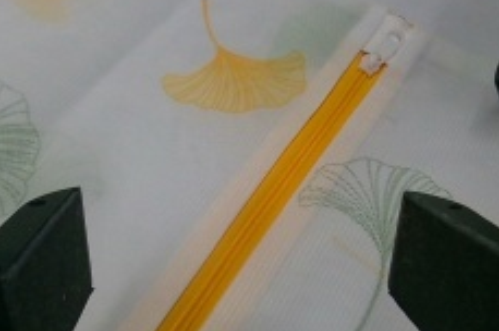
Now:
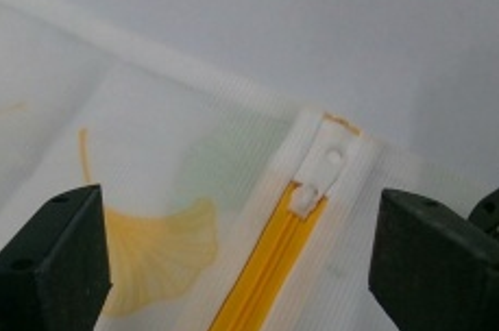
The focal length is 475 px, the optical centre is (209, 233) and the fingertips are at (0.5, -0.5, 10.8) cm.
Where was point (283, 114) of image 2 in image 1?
[357, 10]
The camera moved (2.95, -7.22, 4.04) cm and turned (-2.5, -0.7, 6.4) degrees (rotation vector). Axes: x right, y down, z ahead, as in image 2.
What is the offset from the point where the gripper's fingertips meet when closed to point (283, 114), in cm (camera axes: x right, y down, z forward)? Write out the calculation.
Same point in image 1: (357, 10)
Lens distortion: small
With the camera's turn undone = (357, 10) rotated by (2.5, 0.7, -6.4) degrees = (339, -33)
Parallax in y = -33 - 114 = -147 px
Pixels from centre = -33 - 233 = -266 px
Depth = (focal length * move down - pixels from centre * move ahead) / parallax = (475 * (-7.22) - (-266) * 4.04) / (-147) = (-3429.5 - (-1074.64)) / (-147) = -2354.86 / (-147) = 16.0 cm
Right of the camera = (x - centre x) * depth / focal length = (283 - 209) * 16.0 / 475 = 2.5 cm
Down from the camera = (y - centre y) * depth / focal length = (114 - 233) * 16.0 / 475 = -4.0 cm
From the fingertips = (right, down, depth) - fingertips = (2.5, -4.0, 16.0) - (0.5, -0.5, 10.8) = (2.0, -3.5, 5.2) cm
Between the fingers? no
